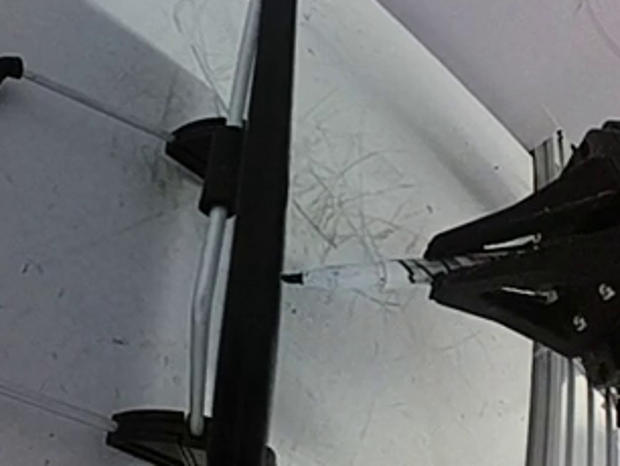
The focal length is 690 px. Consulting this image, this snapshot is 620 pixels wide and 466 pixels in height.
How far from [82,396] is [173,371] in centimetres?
4.6

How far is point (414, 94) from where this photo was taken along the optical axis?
1.935ft

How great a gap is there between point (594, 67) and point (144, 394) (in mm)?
581

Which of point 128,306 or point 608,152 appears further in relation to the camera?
point 128,306

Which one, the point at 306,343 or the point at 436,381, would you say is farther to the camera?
the point at 436,381

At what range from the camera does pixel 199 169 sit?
1.172ft

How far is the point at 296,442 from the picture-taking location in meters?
0.320

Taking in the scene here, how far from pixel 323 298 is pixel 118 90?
160 mm

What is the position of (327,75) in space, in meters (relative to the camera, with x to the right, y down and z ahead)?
(0.014, -0.117, 0.507)

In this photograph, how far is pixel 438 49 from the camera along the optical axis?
69.5 centimetres

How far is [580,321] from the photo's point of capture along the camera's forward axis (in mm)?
257

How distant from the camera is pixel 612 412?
1.701 ft

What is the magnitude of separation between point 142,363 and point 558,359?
34.5 cm

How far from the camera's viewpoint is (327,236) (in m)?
0.412

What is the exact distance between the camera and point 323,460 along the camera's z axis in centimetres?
32.6

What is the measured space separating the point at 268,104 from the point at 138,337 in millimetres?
221

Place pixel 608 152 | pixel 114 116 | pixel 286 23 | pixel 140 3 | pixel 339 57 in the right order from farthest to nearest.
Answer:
pixel 339 57 > pixel 140 3 > pixel 114 116 > pixel 608 152 > pixel 286 23

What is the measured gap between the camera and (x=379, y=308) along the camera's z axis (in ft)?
1.348

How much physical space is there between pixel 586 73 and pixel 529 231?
495mm

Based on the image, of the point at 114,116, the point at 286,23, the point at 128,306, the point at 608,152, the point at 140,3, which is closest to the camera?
the point at 286,23

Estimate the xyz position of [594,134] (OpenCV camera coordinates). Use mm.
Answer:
(120, -38, 271)

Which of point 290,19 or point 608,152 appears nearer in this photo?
point 290,19

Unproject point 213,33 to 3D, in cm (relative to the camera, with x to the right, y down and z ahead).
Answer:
(-6.3, -13.2, 43.9)
